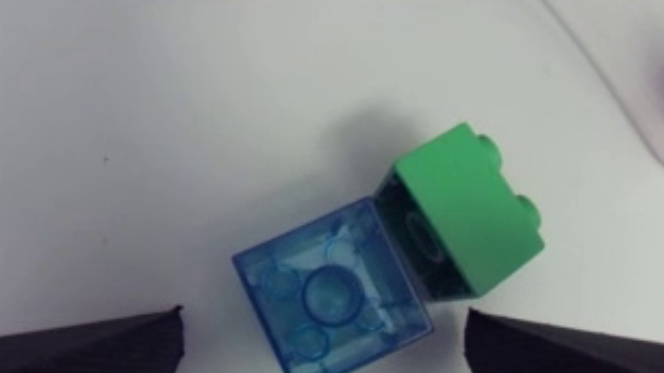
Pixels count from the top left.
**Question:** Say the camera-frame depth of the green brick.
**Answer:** 9.5 centimeters

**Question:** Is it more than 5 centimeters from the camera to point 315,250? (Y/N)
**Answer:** Y

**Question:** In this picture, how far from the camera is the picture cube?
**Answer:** picture cube not found

